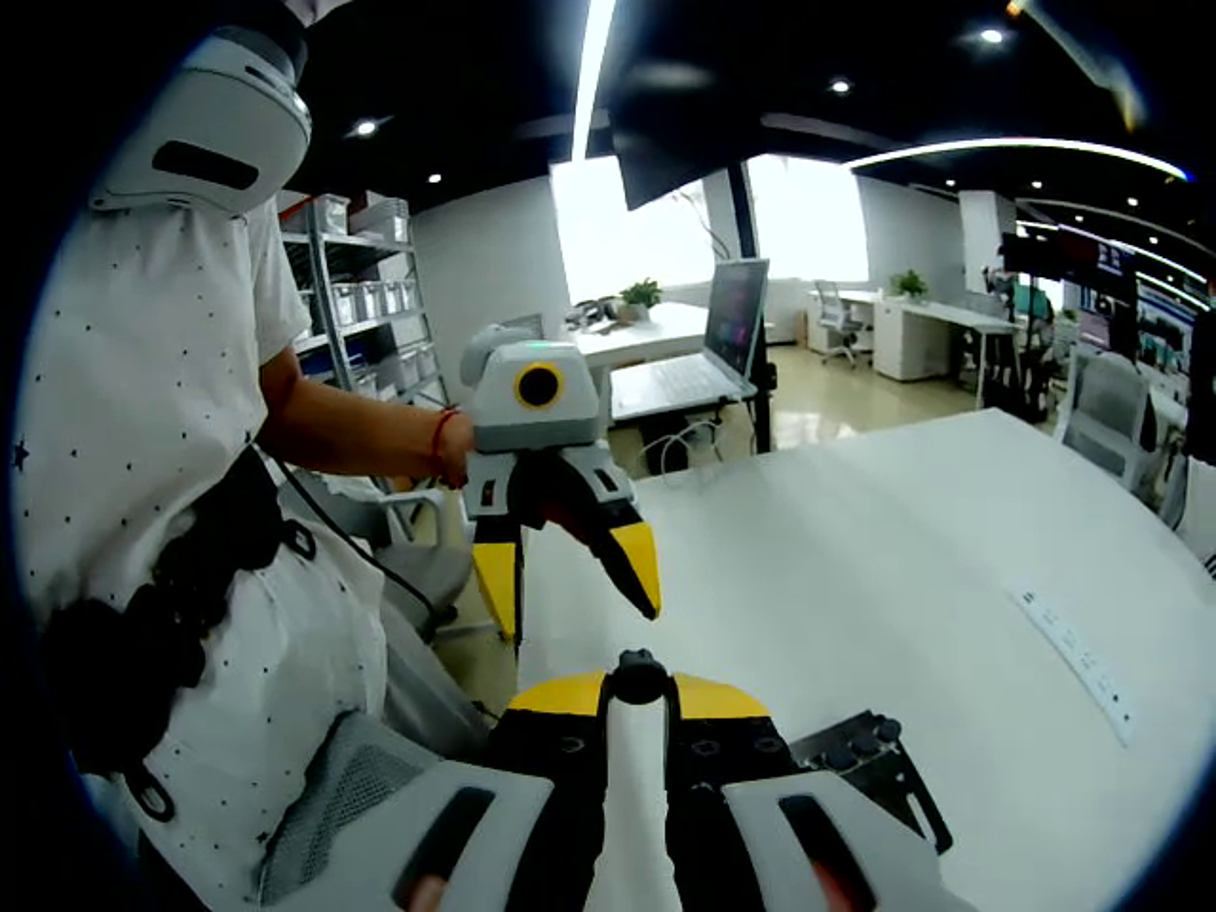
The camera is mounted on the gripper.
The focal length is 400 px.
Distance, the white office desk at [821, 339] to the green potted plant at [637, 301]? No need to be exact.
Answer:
They're about 2313mm apart.
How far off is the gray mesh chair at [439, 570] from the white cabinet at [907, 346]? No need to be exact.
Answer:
3923mm
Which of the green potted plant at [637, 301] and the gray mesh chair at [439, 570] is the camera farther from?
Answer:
That would be the green potted plant.
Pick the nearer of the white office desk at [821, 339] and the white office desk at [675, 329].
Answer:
The white office desk at [675, 329] is the nearer one.
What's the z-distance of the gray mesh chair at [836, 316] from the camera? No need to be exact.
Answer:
Looks like 3572mm.
